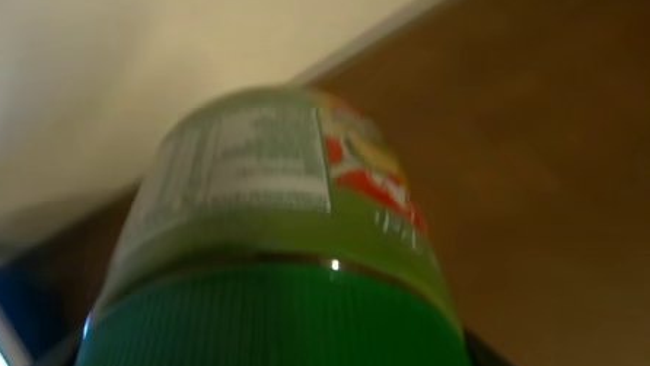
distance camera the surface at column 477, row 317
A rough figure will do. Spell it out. Two hundred eighty-three millimetres.
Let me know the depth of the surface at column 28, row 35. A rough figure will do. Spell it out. Two hundred eight millimetres.
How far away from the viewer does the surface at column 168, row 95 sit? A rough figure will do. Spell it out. Two hundred ninety-two millimetres.
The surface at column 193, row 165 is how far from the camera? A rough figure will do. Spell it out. Eighty-eight millimetres.
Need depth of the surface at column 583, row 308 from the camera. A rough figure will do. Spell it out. Two hundred seventy-four millimetres.
